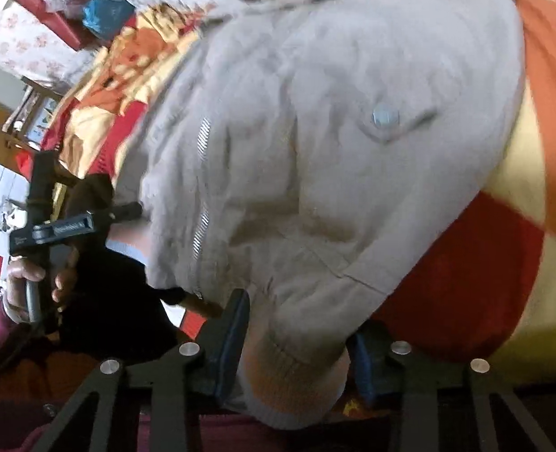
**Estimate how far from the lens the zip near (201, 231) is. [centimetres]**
Around 20.7 cm

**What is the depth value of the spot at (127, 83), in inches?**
Around 21.1 in

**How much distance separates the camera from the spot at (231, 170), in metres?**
Around 0.185 m

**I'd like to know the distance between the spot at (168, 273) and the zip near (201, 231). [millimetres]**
Around 70 mm

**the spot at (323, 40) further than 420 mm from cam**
No

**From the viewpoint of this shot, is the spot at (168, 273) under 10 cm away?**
No

